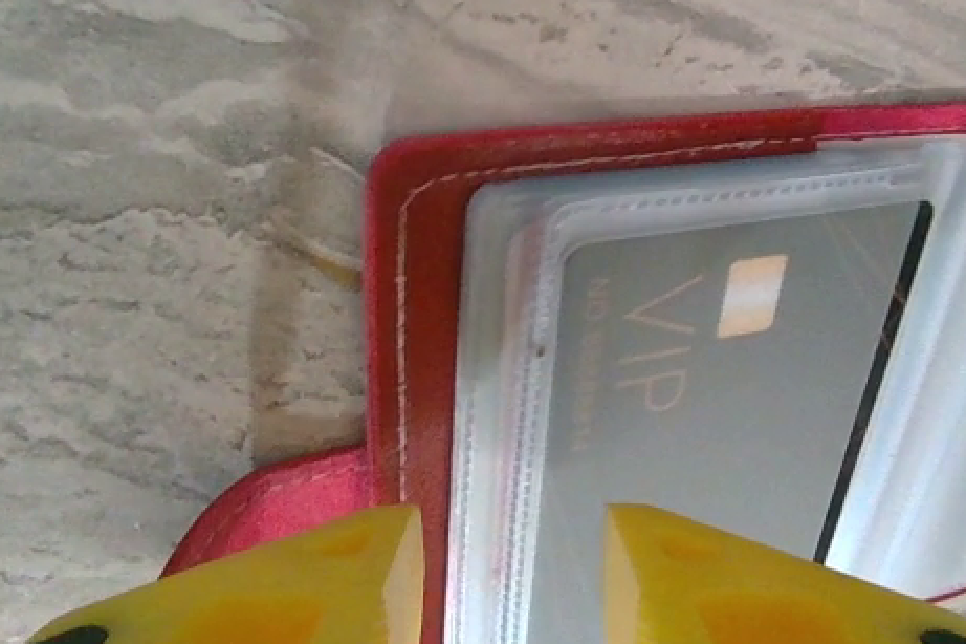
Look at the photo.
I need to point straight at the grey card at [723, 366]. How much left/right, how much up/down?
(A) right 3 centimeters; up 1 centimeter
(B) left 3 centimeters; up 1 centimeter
A
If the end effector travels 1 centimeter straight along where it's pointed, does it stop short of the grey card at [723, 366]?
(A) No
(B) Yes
B
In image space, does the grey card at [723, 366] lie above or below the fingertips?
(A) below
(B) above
B
